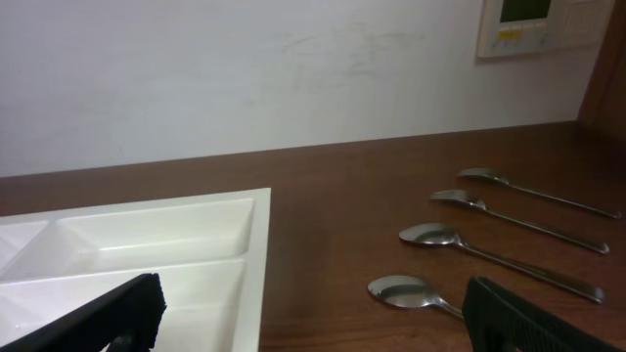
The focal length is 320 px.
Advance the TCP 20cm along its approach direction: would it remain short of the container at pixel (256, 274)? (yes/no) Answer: no
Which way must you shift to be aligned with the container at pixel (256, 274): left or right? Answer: left
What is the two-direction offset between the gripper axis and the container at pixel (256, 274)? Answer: left by 4.6cm and down by 11.7cm
